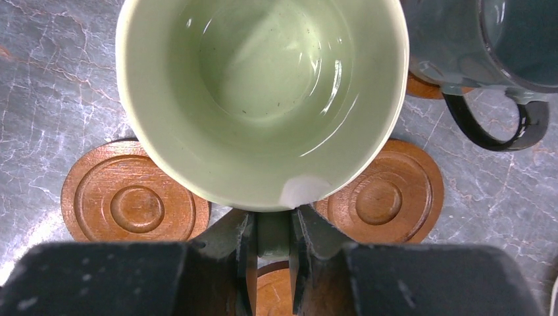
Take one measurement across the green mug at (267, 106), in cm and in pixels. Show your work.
Physical size: about 8.6 cm
Opposite edges: (123, 106), (401, 106)
Apparent size = 401 - 123 = 278 px
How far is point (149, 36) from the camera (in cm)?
9.0
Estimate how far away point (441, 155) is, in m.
0.240
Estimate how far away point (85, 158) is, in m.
0.204
